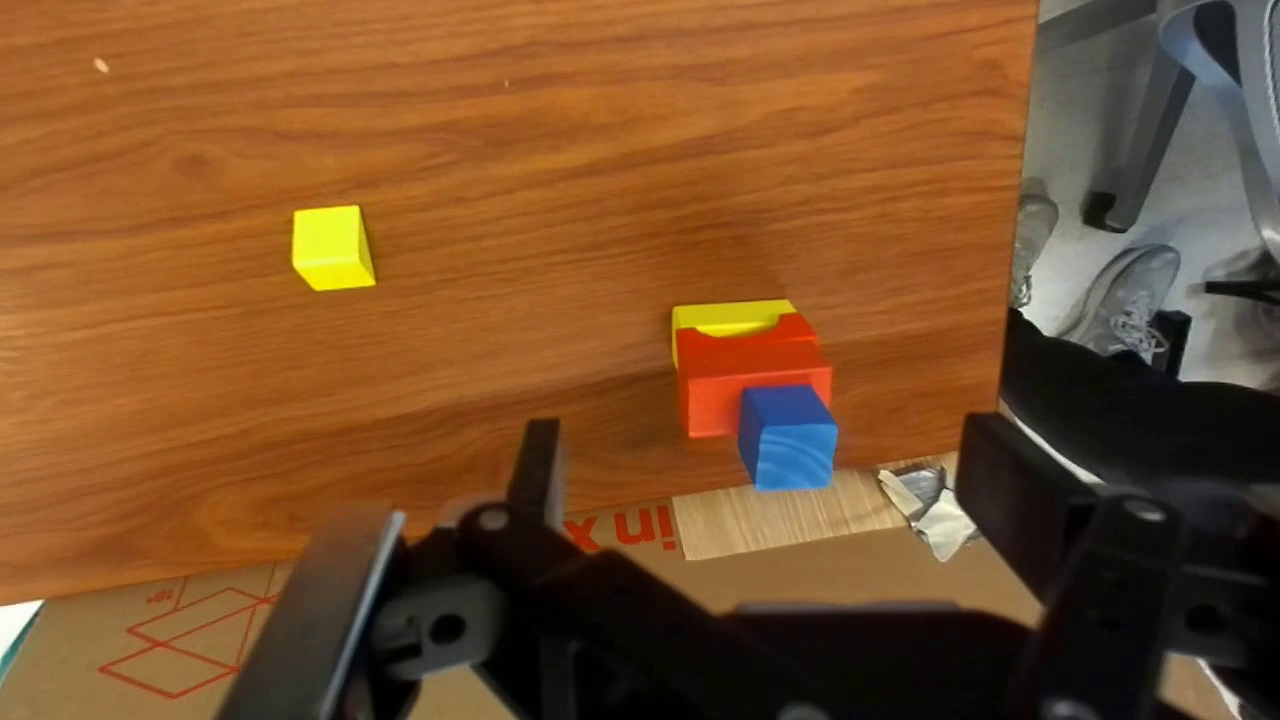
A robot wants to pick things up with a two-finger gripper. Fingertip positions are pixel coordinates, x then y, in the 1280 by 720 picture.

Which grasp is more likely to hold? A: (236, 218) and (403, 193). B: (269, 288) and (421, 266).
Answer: B

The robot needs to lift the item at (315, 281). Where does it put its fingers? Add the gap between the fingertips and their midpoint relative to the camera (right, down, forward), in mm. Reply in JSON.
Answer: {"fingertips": [[283, 258], [391, 245]], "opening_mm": 52, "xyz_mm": [-147, -54, 356]}

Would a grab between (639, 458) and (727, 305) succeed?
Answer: No

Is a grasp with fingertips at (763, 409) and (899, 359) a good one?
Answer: No

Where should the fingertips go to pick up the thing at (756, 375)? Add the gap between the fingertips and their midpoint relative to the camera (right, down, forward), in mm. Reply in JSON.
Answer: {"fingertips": [[709, 442], [838, 384]], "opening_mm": 61, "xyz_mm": [57, 22, 318]}

